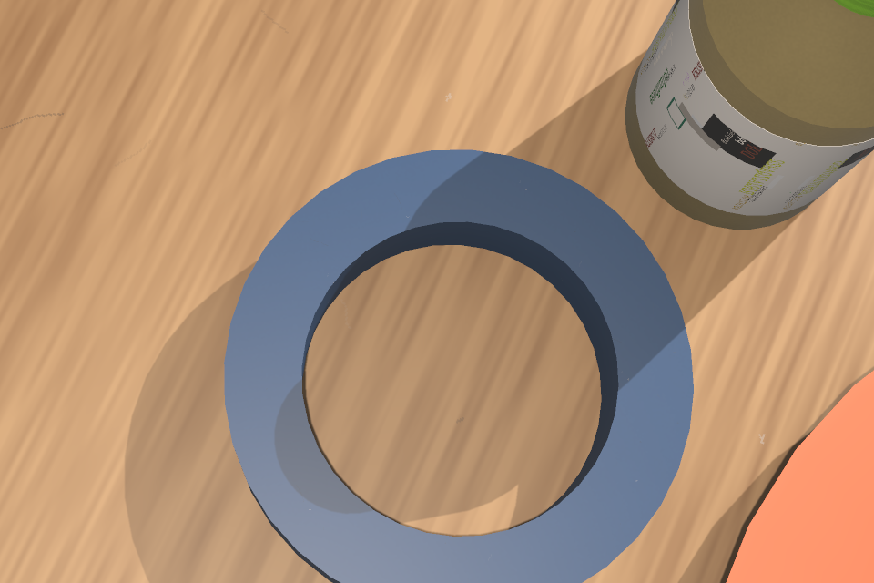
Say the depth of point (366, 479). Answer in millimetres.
About 415 mm from the camera.
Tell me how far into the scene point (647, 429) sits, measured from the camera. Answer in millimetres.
398 mm, roughly.
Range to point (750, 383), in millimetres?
427 mm, roughly.
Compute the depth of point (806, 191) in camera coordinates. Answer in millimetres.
The camera is 402 mm from point (806, 191).
